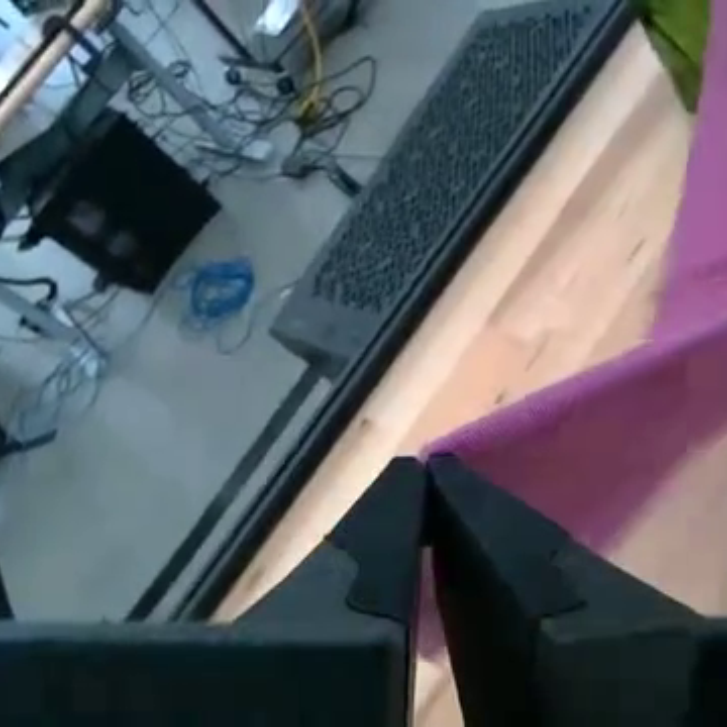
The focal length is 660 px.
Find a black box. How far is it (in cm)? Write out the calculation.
Position in the image: (128, 202)
Edge pixels: (64, 175), (181, 251)
Span in pixels = sqrt((181 - 64)^2 + (251 - 175)^2) = 140 px
Actual span: about 48.2 cm
Depth = focal length * actual span / span in pixels = 660 * 48.2 / 140 = 227.2 cm
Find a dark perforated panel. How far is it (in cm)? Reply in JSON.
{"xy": [455, 172], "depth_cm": 83.1}
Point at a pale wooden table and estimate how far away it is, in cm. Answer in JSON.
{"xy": [566, 303], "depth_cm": 44.2}
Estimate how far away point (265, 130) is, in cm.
265.0
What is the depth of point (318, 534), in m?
0.465
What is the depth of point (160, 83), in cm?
247.4
